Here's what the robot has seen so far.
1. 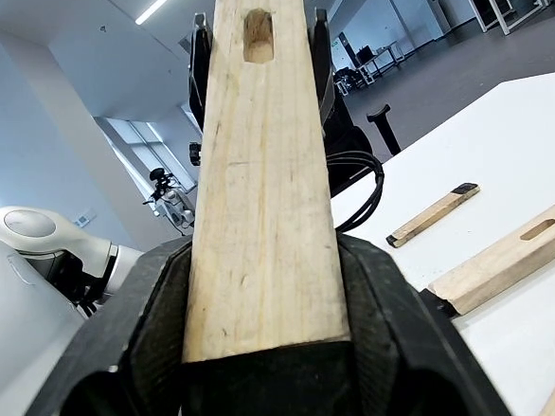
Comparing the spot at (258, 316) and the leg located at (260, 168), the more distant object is the leg located at (260, 168).
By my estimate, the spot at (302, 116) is 4 inches from the camera.
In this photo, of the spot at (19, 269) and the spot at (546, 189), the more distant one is the spot at (546, 189).
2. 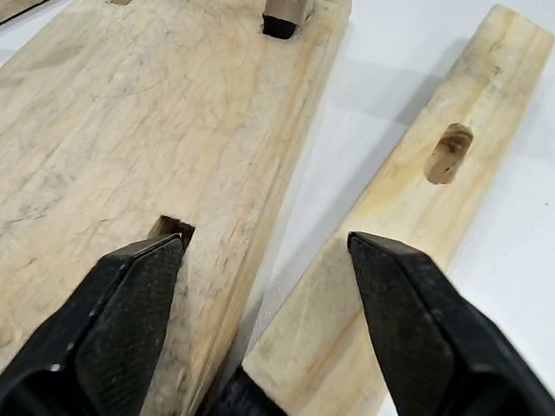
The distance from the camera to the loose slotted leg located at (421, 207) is 4 inches.
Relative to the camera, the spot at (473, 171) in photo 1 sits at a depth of 17 inches.
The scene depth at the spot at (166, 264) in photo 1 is 3 inches.
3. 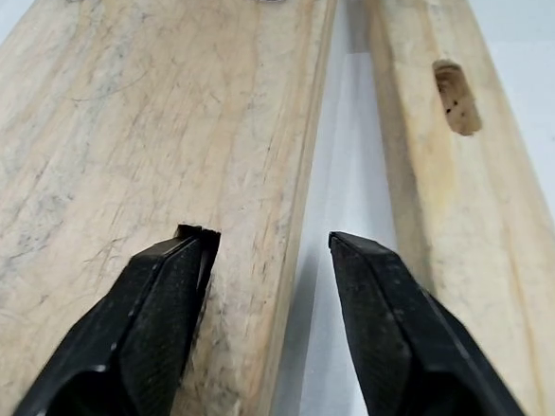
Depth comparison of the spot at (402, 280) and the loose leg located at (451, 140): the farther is the loose leg located at (451, 140).
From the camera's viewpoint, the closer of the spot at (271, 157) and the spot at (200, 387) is the spot at (200, 387).
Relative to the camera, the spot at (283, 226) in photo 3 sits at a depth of 4 inches.
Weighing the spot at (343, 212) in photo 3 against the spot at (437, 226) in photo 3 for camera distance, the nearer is the spot at (437, 226) in photo 3.
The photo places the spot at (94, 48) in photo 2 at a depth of 5 inches.
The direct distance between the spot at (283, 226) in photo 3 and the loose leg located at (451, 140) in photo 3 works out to 3 inches.
